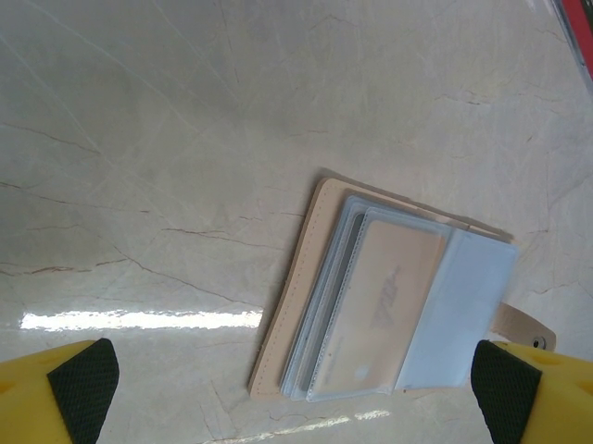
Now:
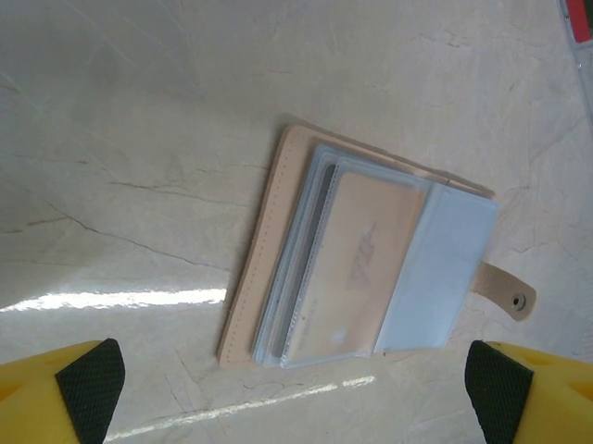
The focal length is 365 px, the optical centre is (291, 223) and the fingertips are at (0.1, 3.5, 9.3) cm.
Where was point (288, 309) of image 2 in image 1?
[316, 346]
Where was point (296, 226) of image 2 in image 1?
[326, 268]
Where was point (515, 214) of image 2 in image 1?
[534, 256]
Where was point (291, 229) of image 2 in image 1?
[322, 271]
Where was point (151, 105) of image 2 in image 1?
[205, 163]
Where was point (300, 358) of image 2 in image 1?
[325, 392]
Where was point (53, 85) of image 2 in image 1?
[127, 148]
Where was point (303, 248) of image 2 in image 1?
[332, 289]
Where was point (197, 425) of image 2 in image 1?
out of view
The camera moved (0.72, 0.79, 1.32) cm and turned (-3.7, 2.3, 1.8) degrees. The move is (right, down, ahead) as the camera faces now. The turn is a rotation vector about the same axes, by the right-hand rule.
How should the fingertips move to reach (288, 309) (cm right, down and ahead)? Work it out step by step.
In image 1: (316, 346)
Lens distortion: small
With the camera's turn undone = (316, 346) rotated by (3.7, -2.3, -1.8) degrees = (304, 319)
Disparity in x = 304 - 288 = 16 px
Pixels from centre = 304 - 291 = 13 px
Depth = (focal length * move right - pixels from centre * move ahead) / disparity = (365 * 0.72 - 13 * 1.32) / 16 = (262.8 - 17.16) / 16 = 245.64 / 16 = 15.4 cm
Right of the camera = (x - centre x) * depth / focal length = (288 - 291) * 15.4 / 365 = -0.1 cm
Down from the camera = (y - centre y) * depth / focal length = (309 - 223) * 15.4 / 365 = 3.6 cm
Offset = (right, down, depth) - fingertips = (-0.1, 3.6, 15.4) - (0.1, 3.5, 9.3) = (-0.2, 0.1, 6.1) cm
Would the fingertips close on that exact spot? no
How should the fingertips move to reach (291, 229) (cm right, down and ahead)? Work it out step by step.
In image 1: (322, 271)
Lens distortion: small
With the camera's turn undone = (322, 271) rotated by (3.7, -2.3, -1.8) degrees = (308, 246)
Disparity in x = 308 - 291 = 17 px
Pixels from centre = 308 - 291 = 17 px
Depth = (focal length * move right - pixels from centre * move ahead) / disparity = (365 * 0.72 - 17 * 1.32) / 17 = (262.8 - 22.44) / 17 = 240.36 / 17 = 14.1 cm
Right of the camera = (x - centre x) * depth / focal length = (291 - 291) * 14.1 / 365 = 0.0 cm
Down from the camera = (y - centre y) * depth / focal length = (229 - 223) * 14.1 / 365 = 0.2 cm
Offset = (right, down, depth) - fingertips = (0.0, 0.2, 14.1) - (0.1, 3.5, 9.3) = (-0.1, -3.3, 4.8) cm
Would the fingertips close on that exact spot? no
